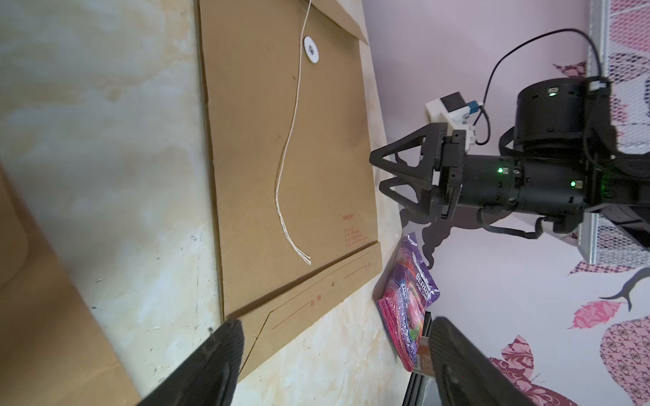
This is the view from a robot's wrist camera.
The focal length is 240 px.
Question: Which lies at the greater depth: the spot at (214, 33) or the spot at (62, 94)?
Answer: the spot at (214, 33)

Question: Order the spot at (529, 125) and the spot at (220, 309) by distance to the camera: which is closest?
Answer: the spot at (220, 309)

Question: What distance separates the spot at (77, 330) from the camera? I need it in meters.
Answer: 0.100 metres

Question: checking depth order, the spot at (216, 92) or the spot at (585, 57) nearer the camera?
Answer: the spot at (216, 92)

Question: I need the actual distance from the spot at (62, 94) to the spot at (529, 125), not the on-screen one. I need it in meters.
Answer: 0.350 metres

